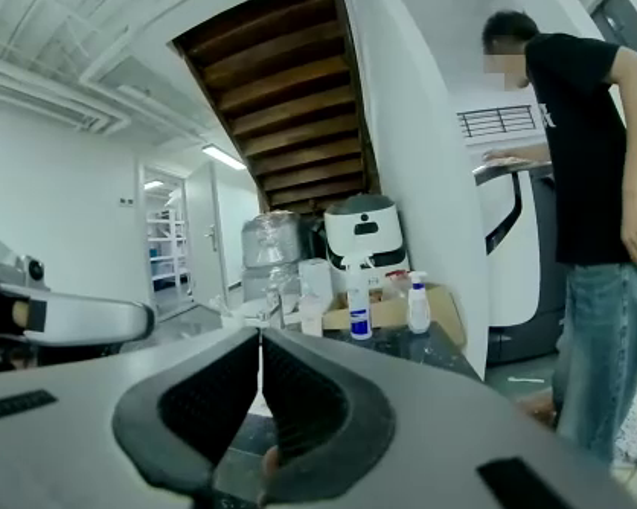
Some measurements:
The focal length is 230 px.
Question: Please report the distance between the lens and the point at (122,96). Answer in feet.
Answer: 4 feet.

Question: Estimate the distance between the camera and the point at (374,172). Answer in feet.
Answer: 9 feet.

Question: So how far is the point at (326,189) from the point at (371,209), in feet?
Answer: 4 feet.

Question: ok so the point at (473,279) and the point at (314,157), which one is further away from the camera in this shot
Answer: The point at (314,157).

